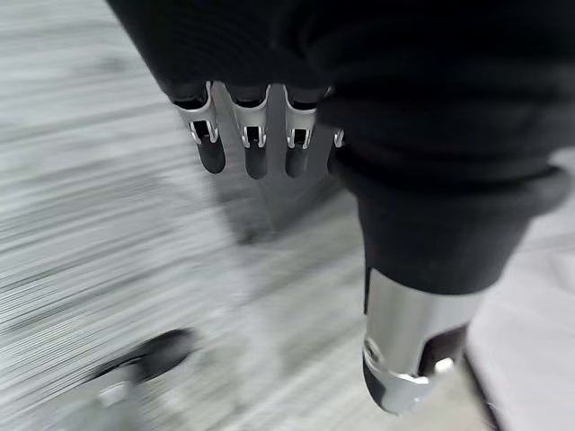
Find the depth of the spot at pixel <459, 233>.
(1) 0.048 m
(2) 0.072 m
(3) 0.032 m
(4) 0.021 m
(2) 0.072 m

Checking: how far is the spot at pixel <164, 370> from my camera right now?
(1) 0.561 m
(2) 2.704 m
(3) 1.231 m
(1) 0.561 m

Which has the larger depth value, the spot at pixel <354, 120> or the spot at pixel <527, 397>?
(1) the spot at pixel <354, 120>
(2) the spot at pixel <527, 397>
(2) the spot at pixel <527, 397>

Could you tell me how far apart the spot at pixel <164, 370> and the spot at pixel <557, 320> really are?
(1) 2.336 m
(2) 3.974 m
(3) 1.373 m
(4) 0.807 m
(4) 0.807 m

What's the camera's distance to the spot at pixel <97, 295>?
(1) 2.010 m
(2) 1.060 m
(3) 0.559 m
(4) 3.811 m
(3) 0.559 m

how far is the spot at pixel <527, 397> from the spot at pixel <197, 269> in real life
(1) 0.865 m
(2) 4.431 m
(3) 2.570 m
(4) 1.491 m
(1) 0.865 m

